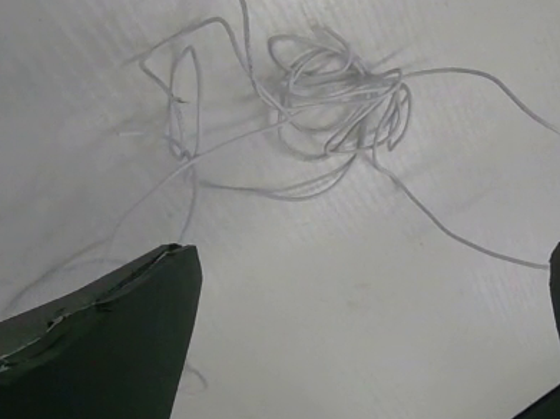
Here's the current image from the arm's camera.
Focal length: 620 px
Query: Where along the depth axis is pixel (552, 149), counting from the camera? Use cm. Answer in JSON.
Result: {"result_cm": 31.5}
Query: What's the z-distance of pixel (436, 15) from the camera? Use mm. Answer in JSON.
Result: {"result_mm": 276}
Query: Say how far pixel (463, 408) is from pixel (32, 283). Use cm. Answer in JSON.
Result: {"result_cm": 24.5}
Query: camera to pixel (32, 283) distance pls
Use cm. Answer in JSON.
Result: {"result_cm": 28.1}
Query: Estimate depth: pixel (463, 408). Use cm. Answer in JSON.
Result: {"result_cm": 36.5}
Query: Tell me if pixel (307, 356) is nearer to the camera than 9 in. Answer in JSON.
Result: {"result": false}
